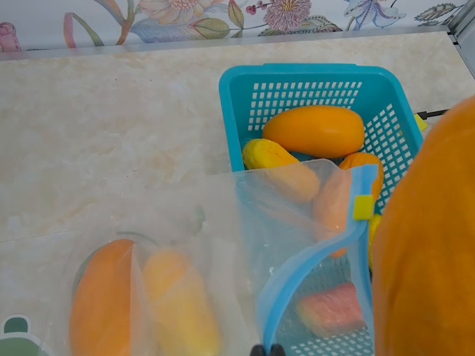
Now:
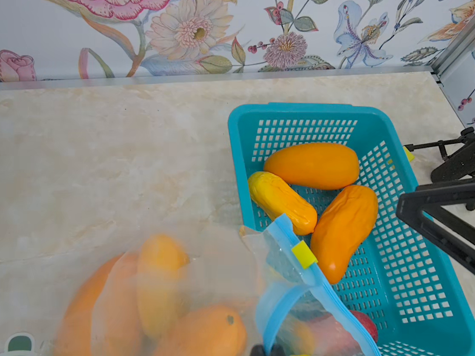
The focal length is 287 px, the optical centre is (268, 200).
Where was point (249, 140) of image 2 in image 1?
[243, 106]
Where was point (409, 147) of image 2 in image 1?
[422, 115]
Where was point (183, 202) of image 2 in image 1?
[180, 177]
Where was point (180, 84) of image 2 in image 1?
[174, 50]
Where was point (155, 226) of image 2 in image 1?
[150, 203]
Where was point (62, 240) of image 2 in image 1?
[54, 219]
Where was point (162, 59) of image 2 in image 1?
[154, 23]
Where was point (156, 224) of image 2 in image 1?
[152, 201]
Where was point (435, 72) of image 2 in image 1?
[452, 32]
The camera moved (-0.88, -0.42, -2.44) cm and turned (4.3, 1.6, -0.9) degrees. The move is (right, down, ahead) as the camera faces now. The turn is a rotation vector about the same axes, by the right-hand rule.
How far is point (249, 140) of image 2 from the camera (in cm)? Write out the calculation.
Same point in image 1: (243, 106)
Lens distortion: small, but non-square pixels can throw off triangulation
Depth ≈ 40.9 cm
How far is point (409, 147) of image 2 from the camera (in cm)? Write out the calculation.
Same point in image 1: (422, 115)
Lens distortion: small, but non-square pixels can throw off triangulation
Depth ≈ 57.0 cm
